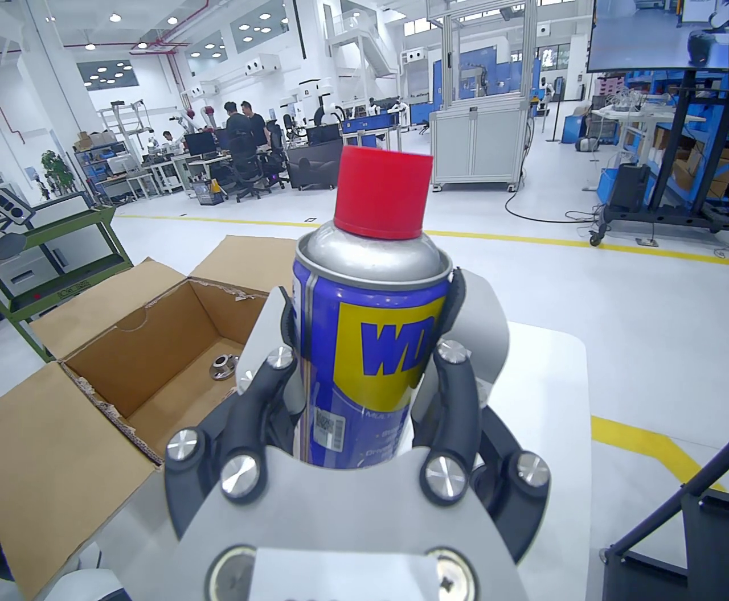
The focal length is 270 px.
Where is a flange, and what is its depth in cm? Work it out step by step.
Position in the image: (222, 366)
Opposite edges: (218, 380), (227, 354)
Span in pixels = √((227 - 218)² + (380 - 354)²) = 28 px
Physical span ≈ 4.8 cm
Depth = focal length · physical span / span in pixels = 270 · 4.8 / 28 = 46.3 cm
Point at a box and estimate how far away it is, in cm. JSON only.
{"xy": [85, 444], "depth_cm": 24.7}
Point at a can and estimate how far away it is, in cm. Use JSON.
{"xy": [373, 256], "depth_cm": 8.8}
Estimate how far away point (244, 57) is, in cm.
557.7
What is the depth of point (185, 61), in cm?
584.1
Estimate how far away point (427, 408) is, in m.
0.085
